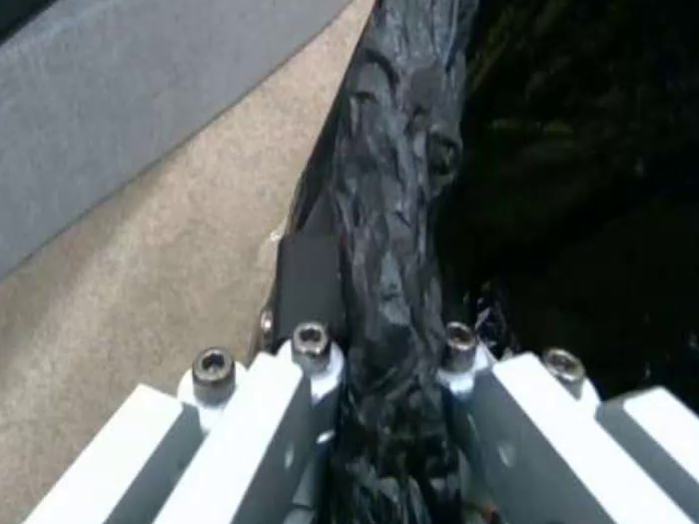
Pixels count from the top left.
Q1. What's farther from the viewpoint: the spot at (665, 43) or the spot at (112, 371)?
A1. the spot at (112, 371)

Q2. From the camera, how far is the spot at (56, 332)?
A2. ~17.4 inches

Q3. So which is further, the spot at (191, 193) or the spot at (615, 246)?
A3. the spot at (191, 193)

